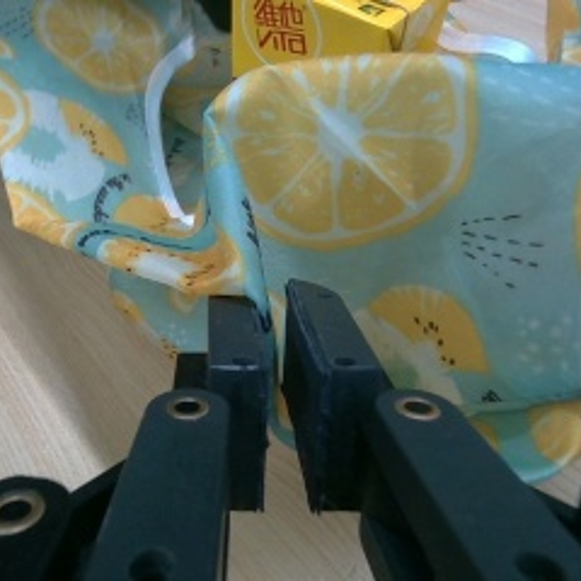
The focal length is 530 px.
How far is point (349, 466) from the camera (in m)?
0.079
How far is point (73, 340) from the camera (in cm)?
21.5
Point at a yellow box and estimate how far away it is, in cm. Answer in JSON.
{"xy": [284, 30], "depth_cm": 17.8}
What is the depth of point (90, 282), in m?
0.235
